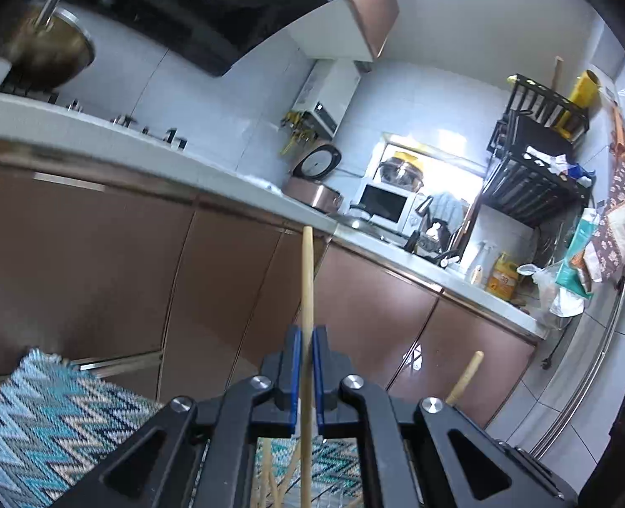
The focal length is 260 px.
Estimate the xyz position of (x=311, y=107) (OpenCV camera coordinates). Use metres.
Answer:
(-0.005, -0.769, 1.189)

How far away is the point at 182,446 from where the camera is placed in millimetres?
45

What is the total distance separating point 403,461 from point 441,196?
1.218 metres

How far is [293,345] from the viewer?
0.101 metres

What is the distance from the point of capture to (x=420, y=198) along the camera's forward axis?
1.292 meters

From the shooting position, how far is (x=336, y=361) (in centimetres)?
9.2

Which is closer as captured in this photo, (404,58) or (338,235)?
(338,235)

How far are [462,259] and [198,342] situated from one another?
4.230ft

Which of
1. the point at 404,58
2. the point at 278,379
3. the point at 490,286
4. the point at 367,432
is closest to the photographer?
the point at 367,432

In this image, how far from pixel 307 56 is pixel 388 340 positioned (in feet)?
4.854

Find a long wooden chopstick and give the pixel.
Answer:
(307, 276)

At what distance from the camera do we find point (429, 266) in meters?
0.792

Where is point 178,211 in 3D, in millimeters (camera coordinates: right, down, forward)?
(-221, -72, 379)

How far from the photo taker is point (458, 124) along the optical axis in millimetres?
1262

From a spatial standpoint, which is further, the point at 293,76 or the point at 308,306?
the point at 293,76

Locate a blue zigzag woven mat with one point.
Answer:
(52, 422)

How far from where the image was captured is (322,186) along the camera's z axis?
4.257ft

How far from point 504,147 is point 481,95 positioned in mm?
911

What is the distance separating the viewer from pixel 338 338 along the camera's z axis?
0.907 m
